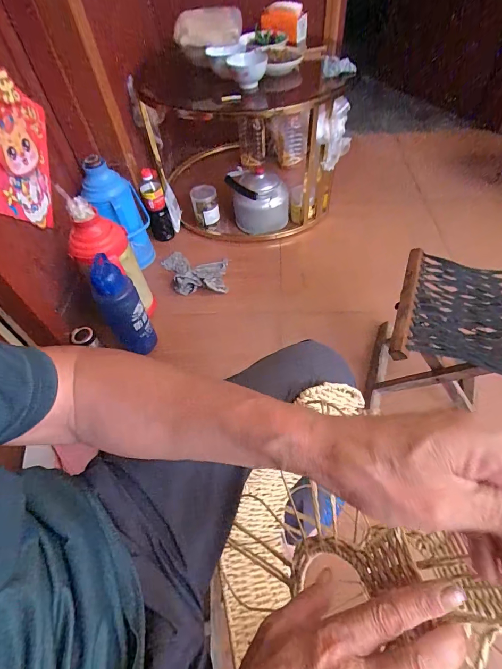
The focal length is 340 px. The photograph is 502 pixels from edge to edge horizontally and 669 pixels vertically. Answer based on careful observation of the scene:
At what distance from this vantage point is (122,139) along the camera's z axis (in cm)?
105.4

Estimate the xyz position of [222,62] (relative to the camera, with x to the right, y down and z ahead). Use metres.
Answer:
(-0.075, -0.705, 0.891)

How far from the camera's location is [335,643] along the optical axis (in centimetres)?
22.9

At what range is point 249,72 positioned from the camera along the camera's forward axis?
0.943m

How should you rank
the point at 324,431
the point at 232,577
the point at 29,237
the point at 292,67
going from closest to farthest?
the point at 324,431 → the point at 232,577 → the point at 29,237 → the point at 292,67

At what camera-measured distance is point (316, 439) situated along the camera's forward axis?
0.715ft

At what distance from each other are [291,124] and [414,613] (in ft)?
4.921

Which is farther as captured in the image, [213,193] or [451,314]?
[213,193]

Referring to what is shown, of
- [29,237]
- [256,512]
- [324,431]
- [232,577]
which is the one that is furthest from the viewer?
[29,237]

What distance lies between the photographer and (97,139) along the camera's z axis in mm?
1051

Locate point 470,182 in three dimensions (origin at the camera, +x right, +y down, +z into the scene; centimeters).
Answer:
(86.4, -59.8, 135.0)

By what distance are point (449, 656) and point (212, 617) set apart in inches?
22.29

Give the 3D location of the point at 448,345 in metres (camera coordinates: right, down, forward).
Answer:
(0.372, 0.022, 0.650)

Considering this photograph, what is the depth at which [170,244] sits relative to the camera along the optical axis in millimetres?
1337

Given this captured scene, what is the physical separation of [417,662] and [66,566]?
274 mm

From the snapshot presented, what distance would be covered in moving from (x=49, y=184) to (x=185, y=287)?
46.0 cm

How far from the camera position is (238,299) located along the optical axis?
45.73 inches

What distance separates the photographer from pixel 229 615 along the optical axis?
396mm

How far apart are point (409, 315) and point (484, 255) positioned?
1.042m

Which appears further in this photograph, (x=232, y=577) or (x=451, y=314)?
(x=451, y=314)

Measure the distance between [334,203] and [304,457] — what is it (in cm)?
129.0

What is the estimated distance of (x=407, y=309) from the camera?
2.275 ft

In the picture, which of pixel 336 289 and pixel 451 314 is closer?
pixel 451 314
